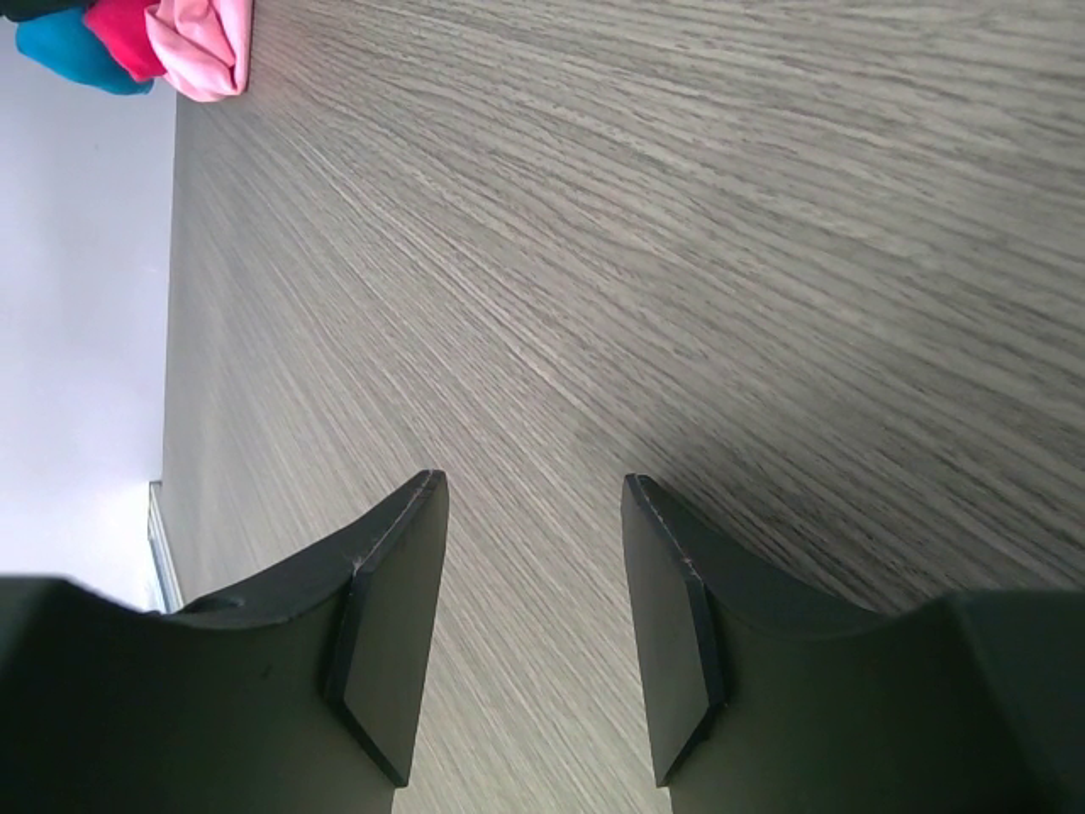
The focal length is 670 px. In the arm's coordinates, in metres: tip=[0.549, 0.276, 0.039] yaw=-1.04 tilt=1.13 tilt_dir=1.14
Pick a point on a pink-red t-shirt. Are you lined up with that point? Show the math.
Pink-red t-shirt: at (205, 41)
Spot straight below the gripper: (603, 477)
Gap right in the picture: about -0.299 m
Gap up in the picture: about 0.213 m
Picture right, in the arm's axes = (cos(yaw), sin(yaw)) = (cos(-1.04), sin(-1.04)) = (0.506, -0.862)
Picture up, in the arm's axes = (-sin(yaw), cos(yaw)) = (0.862, 0.506)
Move = gap right * picture right + gap up * picture up = -0.299 * (0.506, -0.862) + 0.213 * (0.862, 0.506) = (0.032, 0.366) m
Target = tip + move = (0.549, 0.276) + (0.032, 0.366) = (0.581, 0.642) m
Distance to move = sqrt(0.032^2 + 0.366^2) = 0.367 m
Lined up (within 0.02 m)? 0.367 >= 0.02, so no
